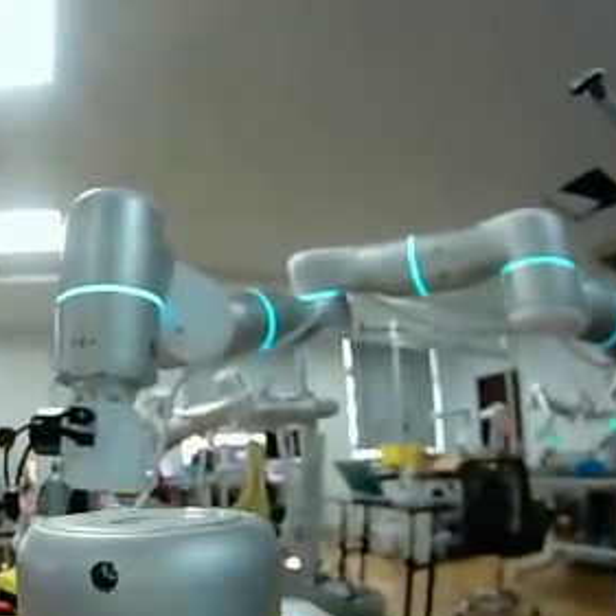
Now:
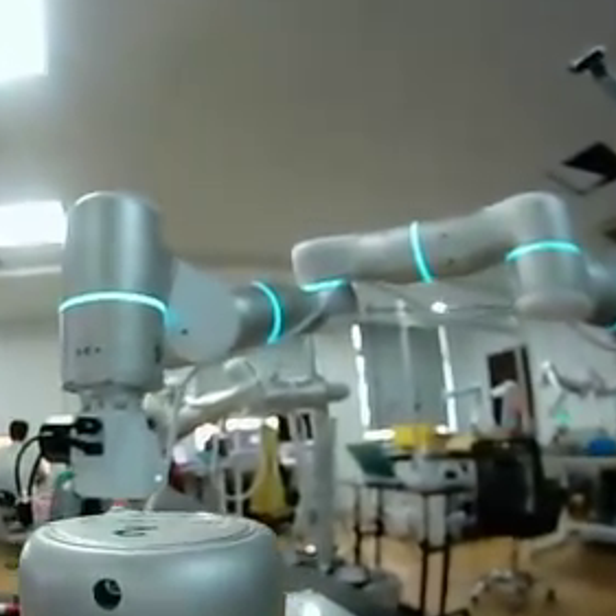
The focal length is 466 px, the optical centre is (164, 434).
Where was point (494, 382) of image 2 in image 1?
[483, 404]
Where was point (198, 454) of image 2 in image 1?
[184, 468]
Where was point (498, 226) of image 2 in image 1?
[494, 241]
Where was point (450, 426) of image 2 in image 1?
[438, 447]
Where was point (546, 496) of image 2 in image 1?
[533, 516]
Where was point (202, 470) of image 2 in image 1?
[188, 483]
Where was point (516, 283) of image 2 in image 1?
[510, 298]
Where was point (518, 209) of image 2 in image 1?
[514, 224]
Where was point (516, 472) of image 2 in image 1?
[503, 492]
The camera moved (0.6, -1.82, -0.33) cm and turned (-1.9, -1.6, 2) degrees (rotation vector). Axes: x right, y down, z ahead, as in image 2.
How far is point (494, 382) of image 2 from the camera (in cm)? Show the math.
Match in image 1: (483, 404)
Lens distortion: too large to triangulate
Estimated depth ≈ 451.5 cm
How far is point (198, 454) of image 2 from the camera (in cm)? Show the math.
Match in image 1: (184, 468)
Lens distortion: small
Without the rotation = (184, 468) rotated by (1.9, 1.6, -2) degrees = (198, 452)
Parallax in y = 452 - 454 = -2 px, too small to triangulate
Estimated depth ≈ 480.8 cm
